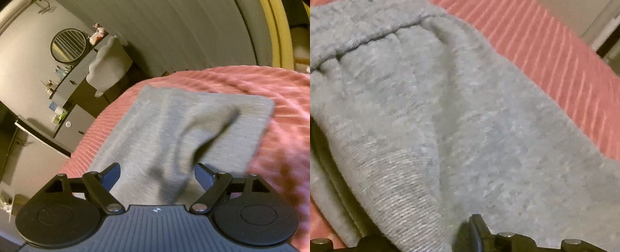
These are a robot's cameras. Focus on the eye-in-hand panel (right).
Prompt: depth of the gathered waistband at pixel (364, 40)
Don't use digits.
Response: seventeen centimetres

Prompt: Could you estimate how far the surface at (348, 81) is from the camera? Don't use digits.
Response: fifteen centimetres

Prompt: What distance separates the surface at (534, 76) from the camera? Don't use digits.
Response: thirty-one centimetres

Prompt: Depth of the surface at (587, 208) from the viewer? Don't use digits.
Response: twenty-two centimetres

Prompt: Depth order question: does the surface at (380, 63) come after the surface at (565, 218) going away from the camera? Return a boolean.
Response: false

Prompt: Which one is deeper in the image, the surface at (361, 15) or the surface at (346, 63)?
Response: the surface at (361, 15)

